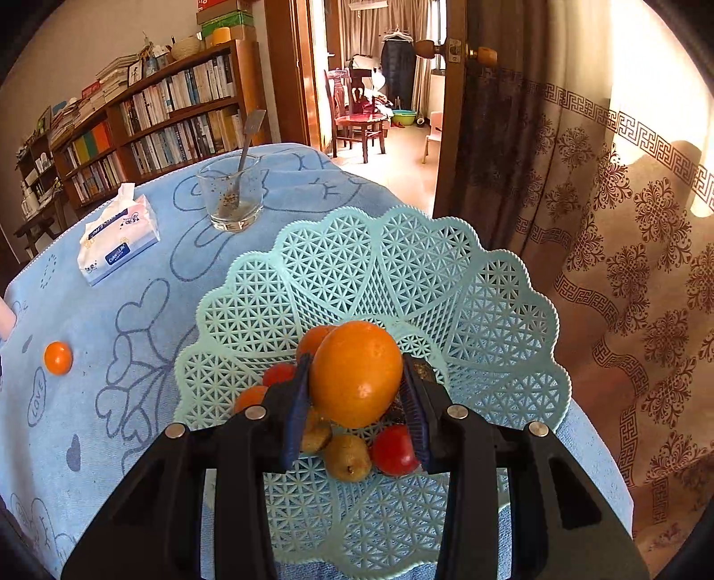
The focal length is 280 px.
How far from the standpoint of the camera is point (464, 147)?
786 millimetres

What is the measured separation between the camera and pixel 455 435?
6.7cm

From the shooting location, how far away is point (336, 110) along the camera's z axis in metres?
2.255

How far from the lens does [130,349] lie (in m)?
0.187

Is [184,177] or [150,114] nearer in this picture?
[184,177]

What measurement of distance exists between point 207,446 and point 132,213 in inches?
13.73

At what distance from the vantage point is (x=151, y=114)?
0.849 m

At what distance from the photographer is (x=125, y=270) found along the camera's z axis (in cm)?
25.6

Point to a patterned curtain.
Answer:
(625, 267)

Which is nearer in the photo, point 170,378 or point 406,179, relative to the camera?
point 170,378

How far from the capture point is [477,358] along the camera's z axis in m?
0.155

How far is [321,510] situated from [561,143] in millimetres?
786

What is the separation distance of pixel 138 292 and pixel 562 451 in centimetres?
34.6

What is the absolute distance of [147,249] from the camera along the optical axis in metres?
0.281

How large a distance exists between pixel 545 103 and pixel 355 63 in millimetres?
4473

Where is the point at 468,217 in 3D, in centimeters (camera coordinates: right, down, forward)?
(43.1, -28.2, 94.4)

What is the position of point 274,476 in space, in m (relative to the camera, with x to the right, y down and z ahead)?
(-0.044, 0.103, 0.123)

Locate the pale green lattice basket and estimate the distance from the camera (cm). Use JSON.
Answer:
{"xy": [402, 267], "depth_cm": 19.4}

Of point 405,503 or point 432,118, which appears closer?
point 405,503
